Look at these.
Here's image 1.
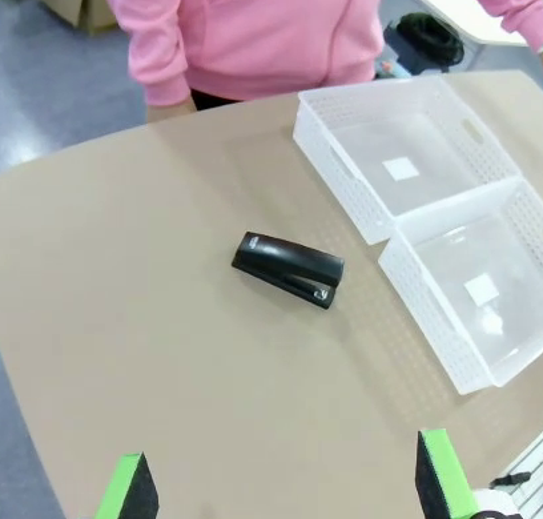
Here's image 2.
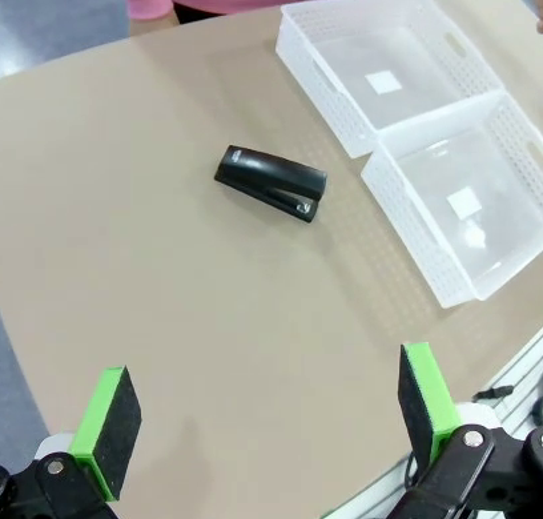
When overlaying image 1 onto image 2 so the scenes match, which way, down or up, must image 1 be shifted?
Up.

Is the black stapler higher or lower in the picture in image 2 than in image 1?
Higher.

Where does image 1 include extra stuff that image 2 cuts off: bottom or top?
Top.

